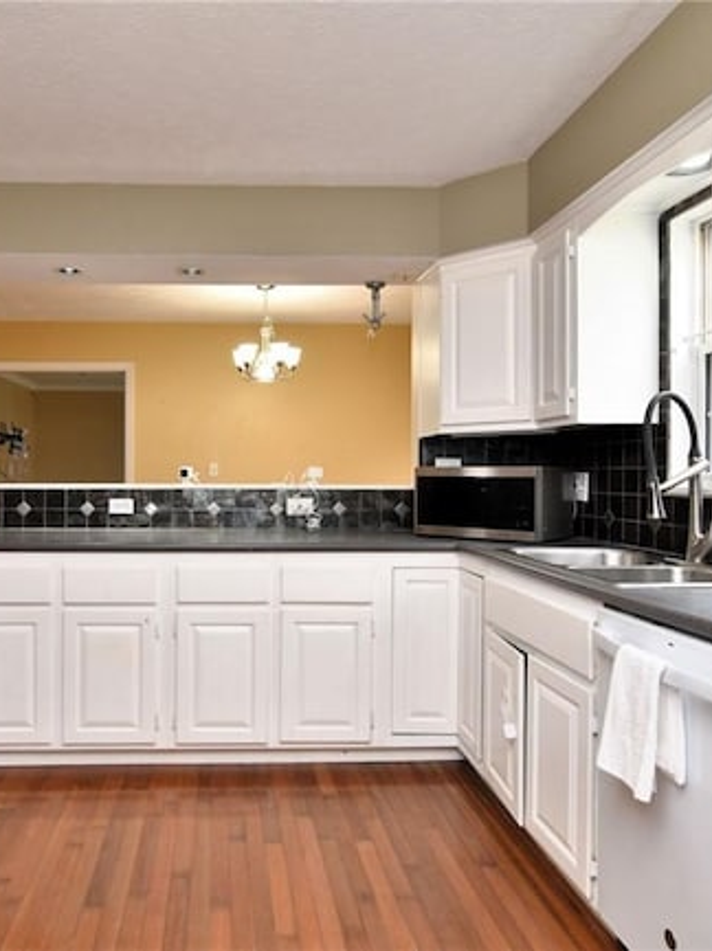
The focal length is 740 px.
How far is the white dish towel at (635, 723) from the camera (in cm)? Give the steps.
Endpoints: (658, 657), (635, 800)
True size ≈ 30.9 cm
Apparent size = √((658 − 635)² + (800 − 657)²) = 145 px
Distance from the camera = focal length × true size ÷ apparent size = 740 × 30.9 ÷ 145 = 157.7 cm
